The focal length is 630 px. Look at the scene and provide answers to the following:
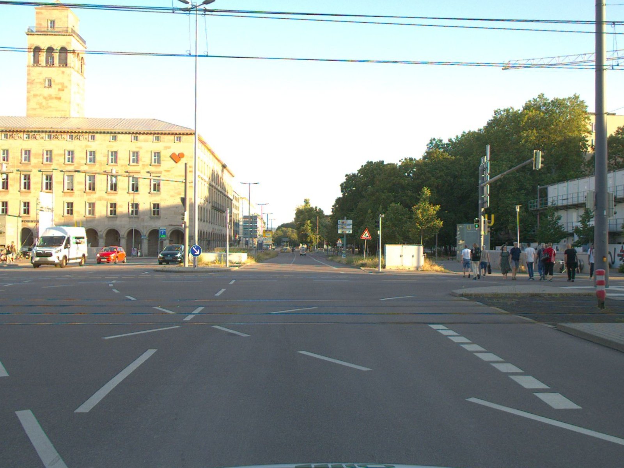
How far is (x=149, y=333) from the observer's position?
9.98 metres

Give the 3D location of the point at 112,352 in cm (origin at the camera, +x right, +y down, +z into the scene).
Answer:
(-262, 149, 827)

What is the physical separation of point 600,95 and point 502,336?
1570cm

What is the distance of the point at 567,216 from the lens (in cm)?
6846

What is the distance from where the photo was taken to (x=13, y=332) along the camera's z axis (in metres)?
10.1

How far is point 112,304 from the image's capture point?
48.5ft

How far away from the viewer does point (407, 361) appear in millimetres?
7822

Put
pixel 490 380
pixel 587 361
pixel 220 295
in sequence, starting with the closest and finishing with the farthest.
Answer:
pixel 490 380 < pixel 587 361 < pixel 220 295

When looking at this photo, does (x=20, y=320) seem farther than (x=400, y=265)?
No

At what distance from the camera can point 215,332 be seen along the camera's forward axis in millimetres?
10176

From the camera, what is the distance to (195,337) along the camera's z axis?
31.6 feet

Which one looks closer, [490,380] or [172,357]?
[490,380]

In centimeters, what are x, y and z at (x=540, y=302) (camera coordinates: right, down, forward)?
(588, 169, 1624)

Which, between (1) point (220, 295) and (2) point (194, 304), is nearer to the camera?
(2) point (194, 304)

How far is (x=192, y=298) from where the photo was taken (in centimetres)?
1675

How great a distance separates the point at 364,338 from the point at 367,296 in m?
8.02

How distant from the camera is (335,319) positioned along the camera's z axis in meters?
11.9

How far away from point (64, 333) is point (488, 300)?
410 inches

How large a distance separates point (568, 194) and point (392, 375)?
67.4 metres

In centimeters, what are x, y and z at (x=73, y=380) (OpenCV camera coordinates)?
(-250, 147, 661)

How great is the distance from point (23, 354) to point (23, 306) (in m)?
6.63

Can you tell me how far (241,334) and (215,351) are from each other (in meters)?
1.56

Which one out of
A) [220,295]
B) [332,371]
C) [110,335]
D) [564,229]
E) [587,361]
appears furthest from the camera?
[564,229]
